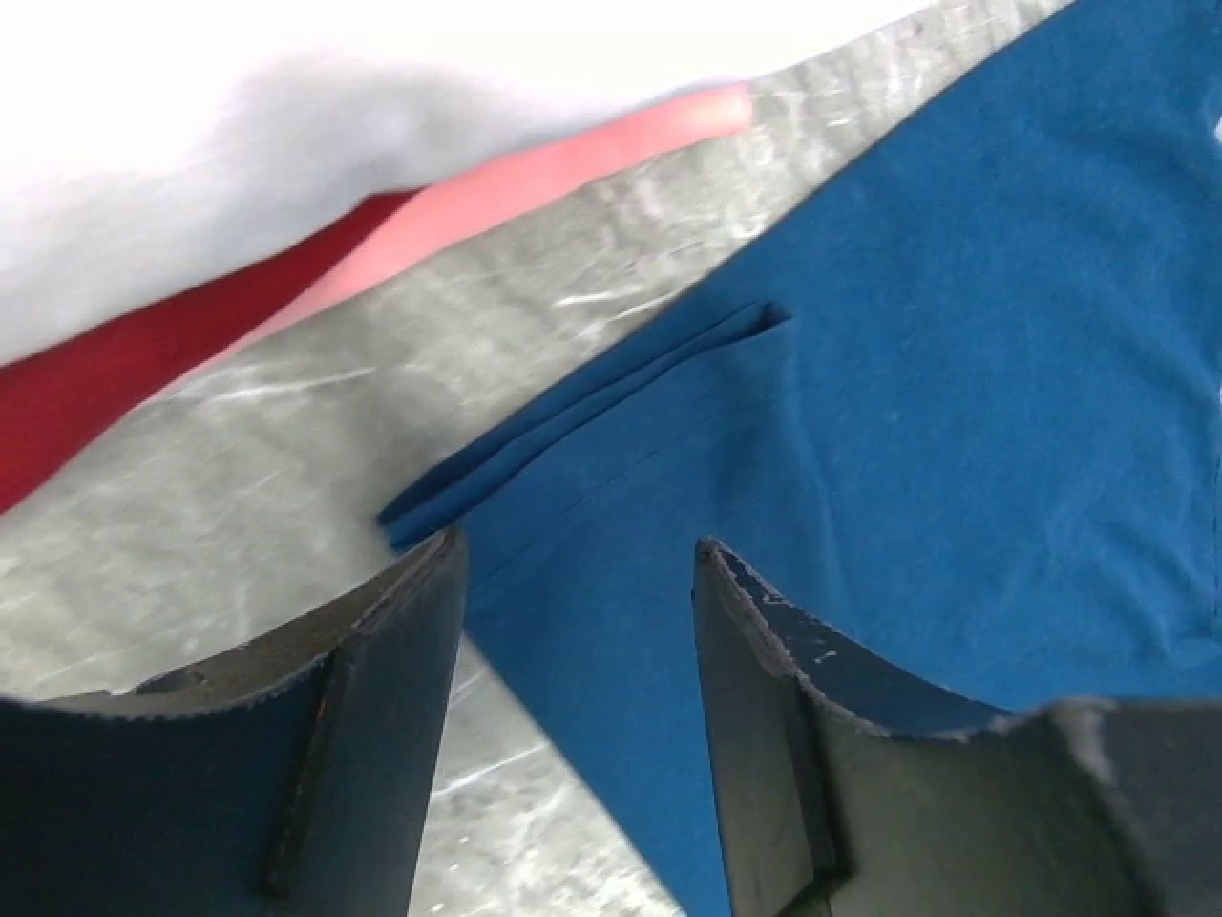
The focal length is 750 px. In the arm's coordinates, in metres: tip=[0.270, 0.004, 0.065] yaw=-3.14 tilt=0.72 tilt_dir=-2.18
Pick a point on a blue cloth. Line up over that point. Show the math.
Blue cloth: at (936, 402)
Going straight down, the gripper lands at: (492, 472)
Error right in the image ≈ 0.155 m
Error up in the image ≈ 0.006 m
Image right, in the arm's axes = (cos(yaw), sin(yaw)) = (cos(-3.14), sin(-3.14)) = (-1.000, -0.002)
Image up, in the arm's axes = (-sin(yaw), cos(yaw)) = (0.002, -1.000)
Move = error right × image right + error up × image up = 0.155 × (-1.000, -0.002) + 0.006 × (0.002, -1.000) = (-0.155, -0.006) m
Target = tip + move = (0.270, 0.004) + (-0.155, -0.006) = (0.115, -0.002) m
Length of the move = √((-0.155)² + (-0.006)²) = 0.155 m
Lined up before moving (within 0.02 m)? 0.155 ≥ 0.02, so no
